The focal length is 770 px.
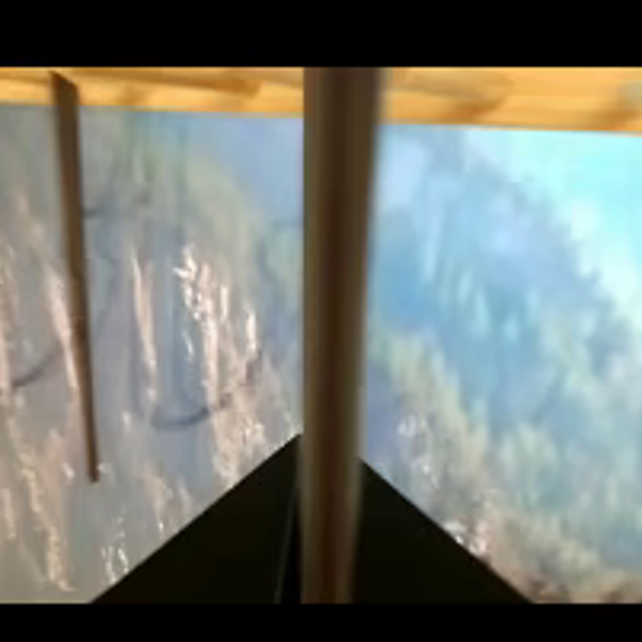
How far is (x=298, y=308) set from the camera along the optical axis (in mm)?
291

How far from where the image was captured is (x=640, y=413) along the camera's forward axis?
0.806ft

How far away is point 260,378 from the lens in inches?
11.90

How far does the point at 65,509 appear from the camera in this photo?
14.09 inches

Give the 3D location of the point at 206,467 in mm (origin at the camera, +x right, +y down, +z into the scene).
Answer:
(-48, 62, 320)

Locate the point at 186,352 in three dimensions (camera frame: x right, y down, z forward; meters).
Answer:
(-0.055, 0.013, 0.315)

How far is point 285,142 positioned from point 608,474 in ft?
0.53

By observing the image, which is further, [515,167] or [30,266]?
[30,266]

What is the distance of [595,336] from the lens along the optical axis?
0.810ft

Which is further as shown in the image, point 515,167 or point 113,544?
point 113,544

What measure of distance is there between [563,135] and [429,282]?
0.06 meters

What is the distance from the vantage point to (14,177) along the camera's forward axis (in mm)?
341

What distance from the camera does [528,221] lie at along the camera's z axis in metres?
0.25

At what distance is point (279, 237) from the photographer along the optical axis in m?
0.29

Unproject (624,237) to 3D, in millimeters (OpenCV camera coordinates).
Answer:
(92, -25, 237)

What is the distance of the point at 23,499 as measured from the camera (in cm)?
36.7

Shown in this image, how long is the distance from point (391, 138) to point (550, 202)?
0.06 metres

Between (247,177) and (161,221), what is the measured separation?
1.80 inches

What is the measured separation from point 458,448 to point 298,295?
8.1 cm

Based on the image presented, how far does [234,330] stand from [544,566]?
0.14 m
